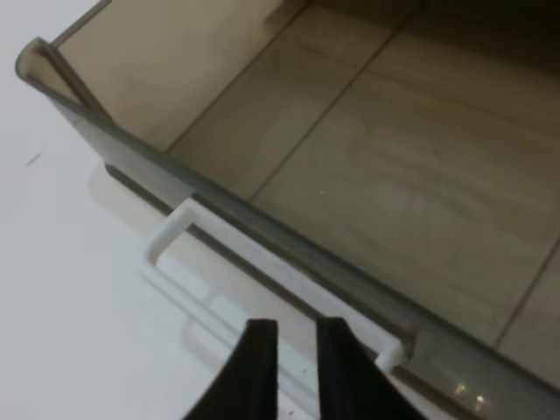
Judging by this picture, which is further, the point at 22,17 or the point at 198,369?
the point at 22,17

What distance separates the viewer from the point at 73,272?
287 millimetres

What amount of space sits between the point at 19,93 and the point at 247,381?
0.346 metres

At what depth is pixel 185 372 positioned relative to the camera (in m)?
0.245

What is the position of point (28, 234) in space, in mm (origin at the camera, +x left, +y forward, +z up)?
(144, 307, -12)

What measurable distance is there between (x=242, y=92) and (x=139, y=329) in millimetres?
168

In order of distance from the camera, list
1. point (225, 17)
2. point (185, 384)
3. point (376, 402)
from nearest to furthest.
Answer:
point (376, 402)
point (185, 384)
point (225, 17)

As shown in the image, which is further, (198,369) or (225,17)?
(225,17)

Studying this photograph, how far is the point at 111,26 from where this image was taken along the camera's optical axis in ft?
0.909

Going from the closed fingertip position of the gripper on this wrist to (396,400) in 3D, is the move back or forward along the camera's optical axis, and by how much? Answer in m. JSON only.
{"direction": "back", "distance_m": 0.037}

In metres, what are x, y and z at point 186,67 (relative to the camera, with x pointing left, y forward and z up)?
(0.057, 0.329, 0.091)

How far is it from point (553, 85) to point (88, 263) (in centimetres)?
27.2

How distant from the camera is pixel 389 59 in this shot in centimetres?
33.1

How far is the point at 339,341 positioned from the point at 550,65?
0.266 meters

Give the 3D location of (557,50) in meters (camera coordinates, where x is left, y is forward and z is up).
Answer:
(-0.160, 0.304, 0.093)

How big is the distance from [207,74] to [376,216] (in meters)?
0.150

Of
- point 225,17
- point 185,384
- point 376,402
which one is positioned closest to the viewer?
point 376,402

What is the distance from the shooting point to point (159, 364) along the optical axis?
0.249 m

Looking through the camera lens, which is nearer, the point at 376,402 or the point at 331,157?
the point at 376,402

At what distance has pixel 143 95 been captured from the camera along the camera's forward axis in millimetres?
316

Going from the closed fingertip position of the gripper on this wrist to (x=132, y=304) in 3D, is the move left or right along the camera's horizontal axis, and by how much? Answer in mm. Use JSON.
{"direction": "left", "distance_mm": 79}

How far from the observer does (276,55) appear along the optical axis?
1.173 ft

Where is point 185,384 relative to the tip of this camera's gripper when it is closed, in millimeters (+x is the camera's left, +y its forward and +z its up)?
(47, 122, -47)

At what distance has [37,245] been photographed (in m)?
0.302

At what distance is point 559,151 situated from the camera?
0.890 feet

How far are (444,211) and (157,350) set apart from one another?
0.519ft

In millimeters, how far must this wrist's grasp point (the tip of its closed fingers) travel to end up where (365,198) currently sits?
173
